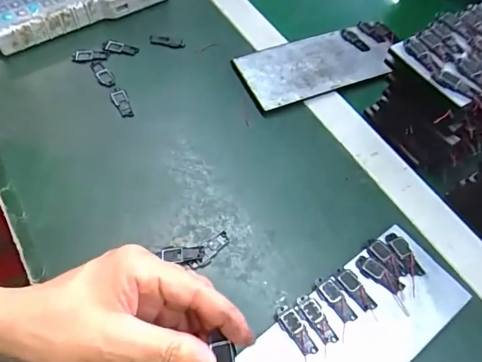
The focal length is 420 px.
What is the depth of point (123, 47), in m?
0.47
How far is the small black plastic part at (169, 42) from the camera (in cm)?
47.5
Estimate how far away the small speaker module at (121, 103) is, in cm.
42.9
